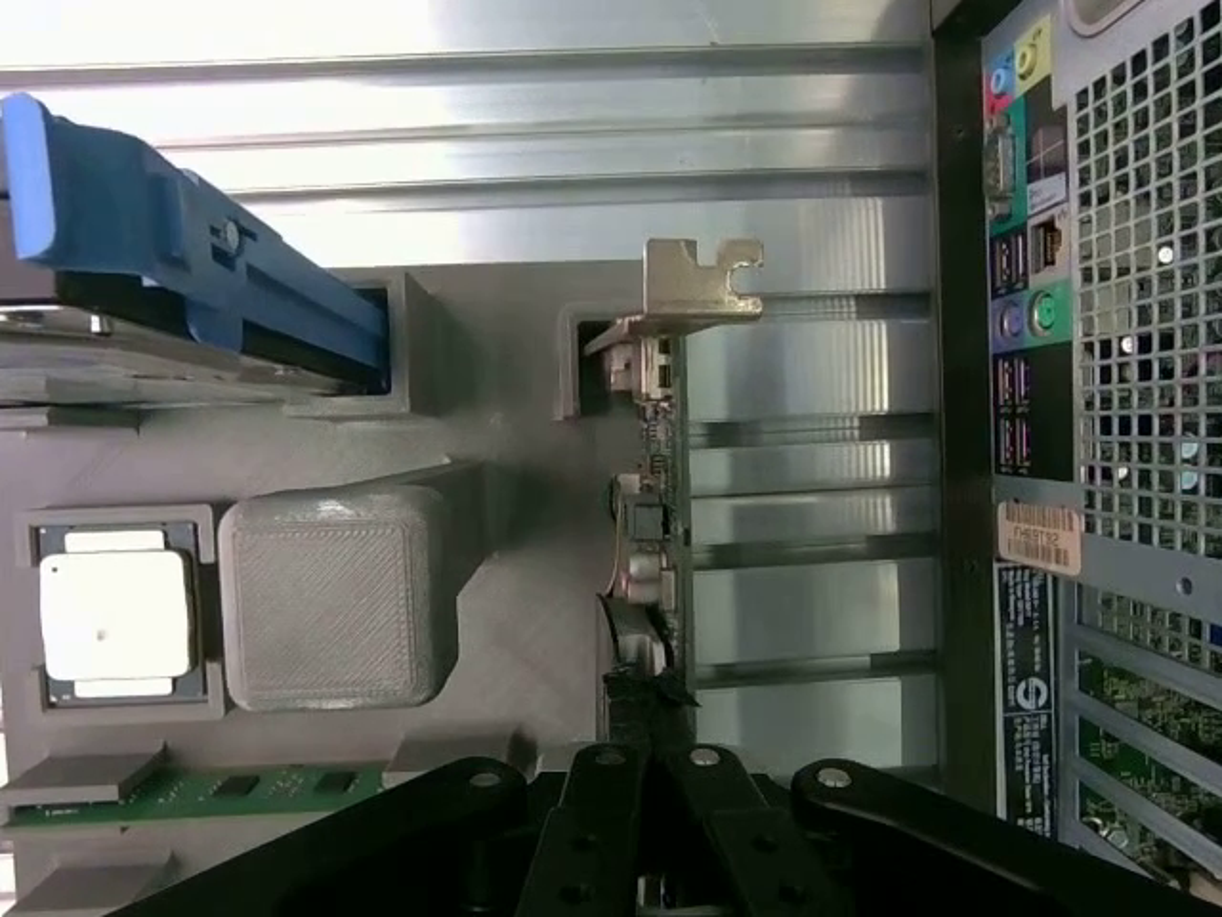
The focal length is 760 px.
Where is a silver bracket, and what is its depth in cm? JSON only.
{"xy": [699, 281], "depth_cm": 11.7}
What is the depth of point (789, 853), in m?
0.081
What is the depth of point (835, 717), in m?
0.250
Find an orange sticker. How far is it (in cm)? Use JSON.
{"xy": [1041, 541], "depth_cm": 20.9}
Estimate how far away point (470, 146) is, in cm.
23.9
